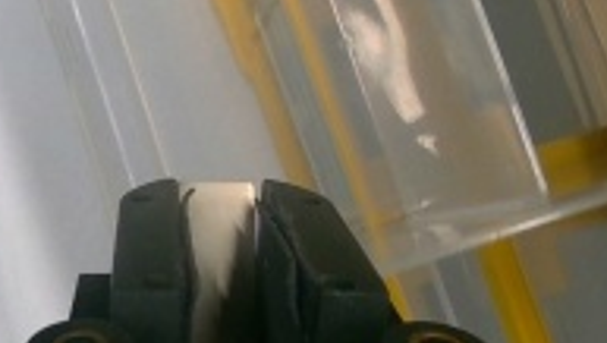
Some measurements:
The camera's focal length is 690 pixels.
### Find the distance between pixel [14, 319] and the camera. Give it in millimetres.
About 380 millimeters

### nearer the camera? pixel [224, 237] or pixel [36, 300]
Pixel [224, 237]

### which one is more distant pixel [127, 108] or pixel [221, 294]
Pixel [127, 108]

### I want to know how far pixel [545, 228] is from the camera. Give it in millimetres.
About 204 millimeters

